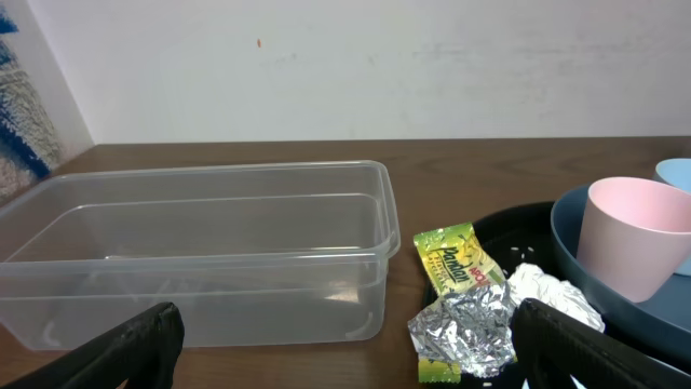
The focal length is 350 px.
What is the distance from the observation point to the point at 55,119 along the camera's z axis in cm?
56.8

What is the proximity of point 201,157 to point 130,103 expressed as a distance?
166mm

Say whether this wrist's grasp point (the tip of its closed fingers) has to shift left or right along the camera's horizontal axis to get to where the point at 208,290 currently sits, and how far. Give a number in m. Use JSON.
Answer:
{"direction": "left", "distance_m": 0.092}

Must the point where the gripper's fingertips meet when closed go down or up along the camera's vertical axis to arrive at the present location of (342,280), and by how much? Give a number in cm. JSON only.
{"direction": "down", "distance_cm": 2.2}

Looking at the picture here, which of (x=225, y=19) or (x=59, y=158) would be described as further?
(x=59, y=158)

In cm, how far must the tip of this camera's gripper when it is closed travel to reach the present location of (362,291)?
14.8

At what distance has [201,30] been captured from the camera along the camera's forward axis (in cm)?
53.5

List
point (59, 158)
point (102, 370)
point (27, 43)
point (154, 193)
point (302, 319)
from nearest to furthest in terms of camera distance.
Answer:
point (102, 370), point (302, 319), point (154, 193), point (27, 43), point (59, 158)

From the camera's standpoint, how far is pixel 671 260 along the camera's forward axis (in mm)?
244

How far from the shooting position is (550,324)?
0.079 meters

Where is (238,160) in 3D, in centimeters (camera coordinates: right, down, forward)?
(-17.7, -5.6, 56.6)

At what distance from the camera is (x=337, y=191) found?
335mm

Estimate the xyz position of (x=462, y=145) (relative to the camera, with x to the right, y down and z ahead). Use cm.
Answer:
(18.6, -8.1, 56.9)

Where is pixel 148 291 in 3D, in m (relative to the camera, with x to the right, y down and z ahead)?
(-0.135, 0.065, 0.236)

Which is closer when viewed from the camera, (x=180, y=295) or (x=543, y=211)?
(x=180, y=295)

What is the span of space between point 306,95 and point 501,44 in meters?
0.305

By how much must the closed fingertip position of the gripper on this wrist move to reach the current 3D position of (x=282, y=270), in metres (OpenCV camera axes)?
(-0.041, 0.015, 0.130)

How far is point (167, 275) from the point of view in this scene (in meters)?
0.224

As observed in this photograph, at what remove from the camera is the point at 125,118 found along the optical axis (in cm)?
62.0

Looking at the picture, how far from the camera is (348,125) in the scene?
1.955 ft

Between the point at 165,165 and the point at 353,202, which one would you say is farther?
the point at 165,165

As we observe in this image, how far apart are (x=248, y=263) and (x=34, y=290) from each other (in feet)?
0.506

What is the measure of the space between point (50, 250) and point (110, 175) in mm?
82

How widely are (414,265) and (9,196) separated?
57.7 centimetres

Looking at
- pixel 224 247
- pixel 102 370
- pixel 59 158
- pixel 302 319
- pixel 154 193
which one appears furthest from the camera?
pixel 59 158

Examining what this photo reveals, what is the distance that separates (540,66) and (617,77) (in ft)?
0.379

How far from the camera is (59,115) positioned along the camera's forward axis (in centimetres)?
57.7
